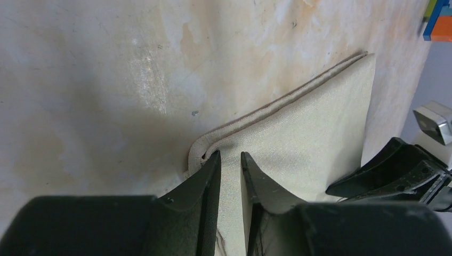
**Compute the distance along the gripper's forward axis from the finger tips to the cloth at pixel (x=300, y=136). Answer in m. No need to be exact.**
around 0.05 m

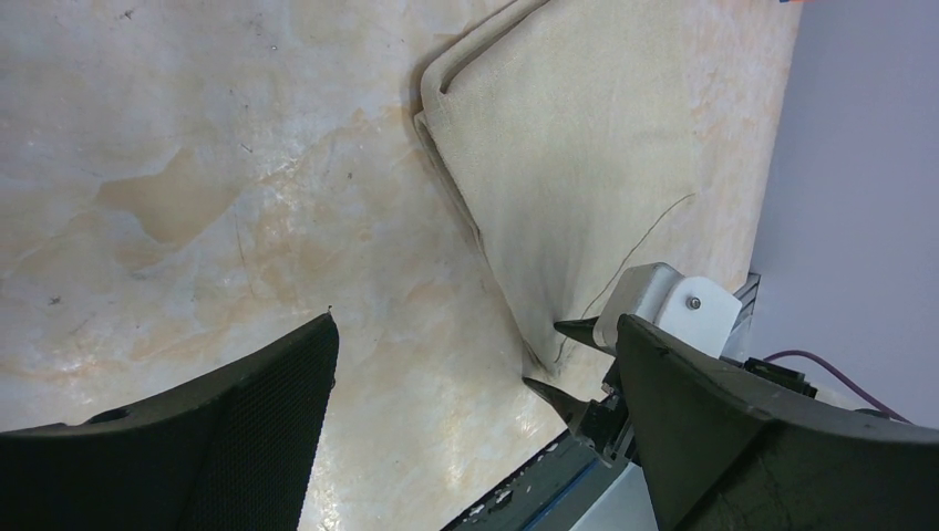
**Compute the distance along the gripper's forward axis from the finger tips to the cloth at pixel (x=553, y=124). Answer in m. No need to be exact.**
around 0.18 m

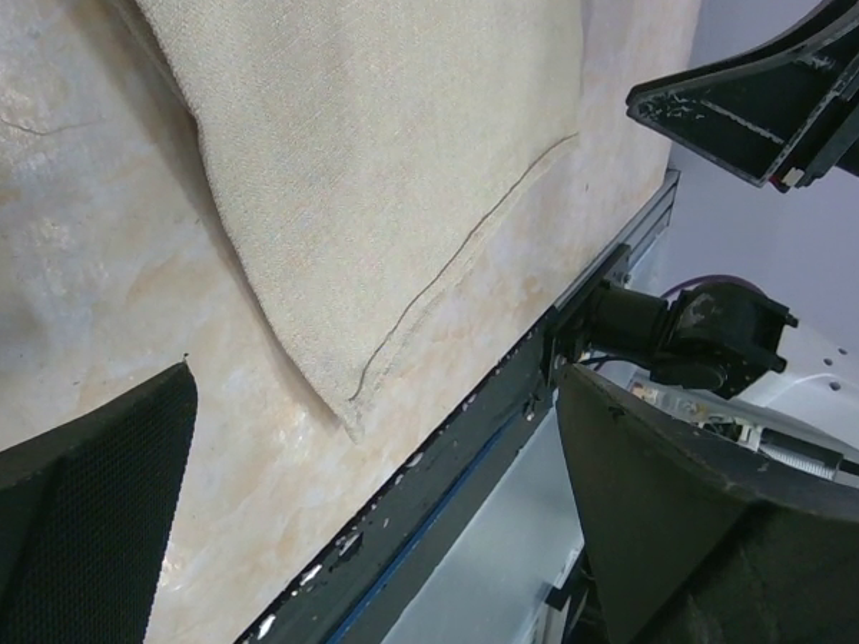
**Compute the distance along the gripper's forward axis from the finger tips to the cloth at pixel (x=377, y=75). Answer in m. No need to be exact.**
around 0.13 m

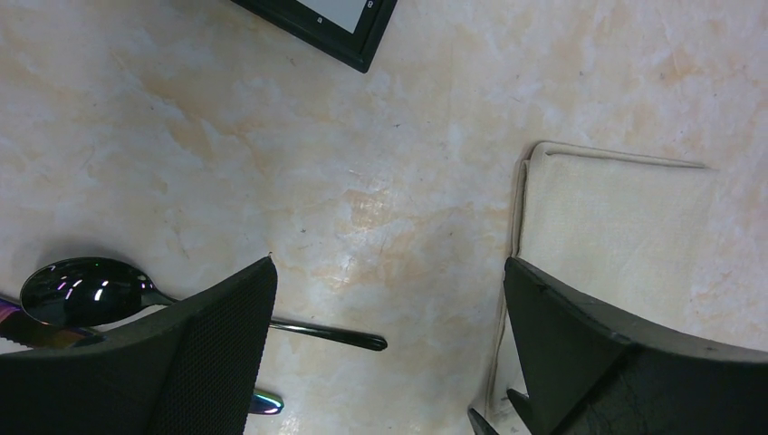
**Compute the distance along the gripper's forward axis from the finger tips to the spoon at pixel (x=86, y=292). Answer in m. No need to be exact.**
around 0.01 m

